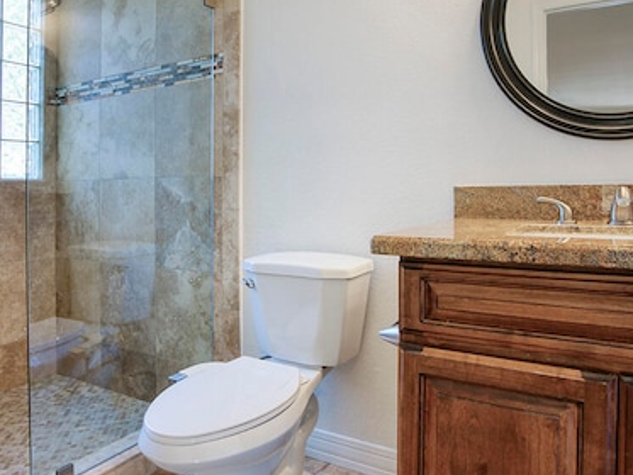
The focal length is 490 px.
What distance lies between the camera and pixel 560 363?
92 cm

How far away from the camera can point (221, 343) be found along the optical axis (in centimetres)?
221

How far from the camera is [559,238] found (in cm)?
101

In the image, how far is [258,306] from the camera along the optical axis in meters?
1.76

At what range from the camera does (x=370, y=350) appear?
6.05 ft

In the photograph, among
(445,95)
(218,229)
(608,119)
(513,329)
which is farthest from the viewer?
(218,229)

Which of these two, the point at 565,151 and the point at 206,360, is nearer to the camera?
the point at 565,151

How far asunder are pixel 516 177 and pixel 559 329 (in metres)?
0.71

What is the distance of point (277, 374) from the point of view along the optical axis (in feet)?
5.01

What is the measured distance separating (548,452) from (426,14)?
1.35 metres

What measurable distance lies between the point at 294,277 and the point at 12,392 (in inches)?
75.9

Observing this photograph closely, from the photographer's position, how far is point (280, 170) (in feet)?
6.56

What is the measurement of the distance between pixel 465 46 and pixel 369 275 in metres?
0.85

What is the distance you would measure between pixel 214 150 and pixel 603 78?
1523mm

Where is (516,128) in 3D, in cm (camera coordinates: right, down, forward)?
(64, -35, 149)

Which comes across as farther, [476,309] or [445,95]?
[445,95]

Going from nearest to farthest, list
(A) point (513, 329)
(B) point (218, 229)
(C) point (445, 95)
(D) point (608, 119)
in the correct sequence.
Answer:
(A) point (513, 329) < (D) point (608, 119) < (C) point (445, 95) < (B) point (218, 229)

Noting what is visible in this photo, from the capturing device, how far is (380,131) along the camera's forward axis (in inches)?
68.5

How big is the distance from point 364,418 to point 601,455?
109cm

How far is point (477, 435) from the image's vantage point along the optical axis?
1.00 meters

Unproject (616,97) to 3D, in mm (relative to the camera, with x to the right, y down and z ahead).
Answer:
(870, -406, 1330)

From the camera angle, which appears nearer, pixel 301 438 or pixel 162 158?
pixel 301 438

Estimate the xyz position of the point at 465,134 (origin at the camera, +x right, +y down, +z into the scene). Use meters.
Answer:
(0.50, -0.35, 1.58)
